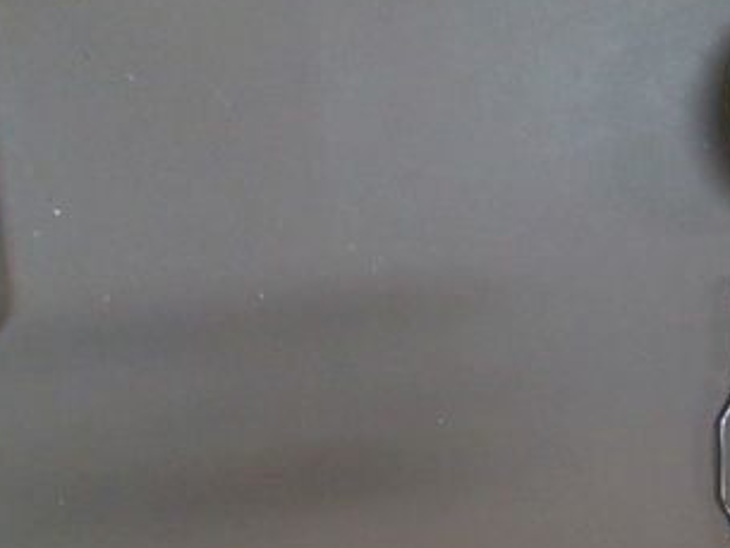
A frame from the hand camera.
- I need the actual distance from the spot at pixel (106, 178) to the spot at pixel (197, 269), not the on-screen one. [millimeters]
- 76 mm
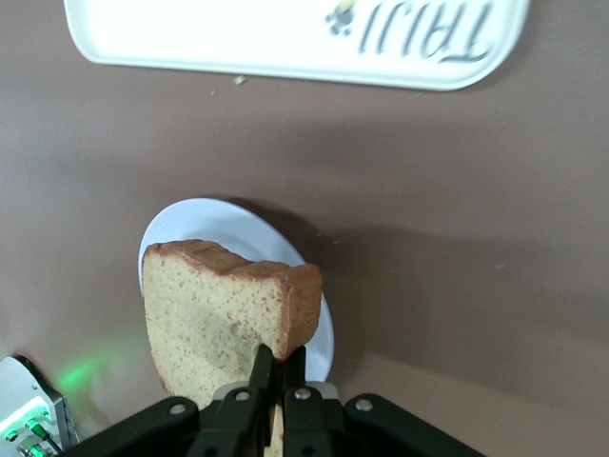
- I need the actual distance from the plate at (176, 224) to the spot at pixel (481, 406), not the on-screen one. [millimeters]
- 298 mm
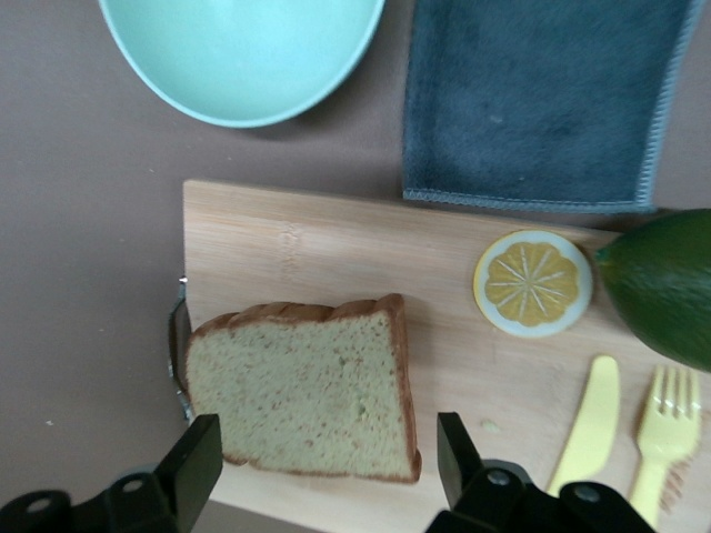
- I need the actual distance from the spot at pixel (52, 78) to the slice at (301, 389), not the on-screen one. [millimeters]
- 248 mm
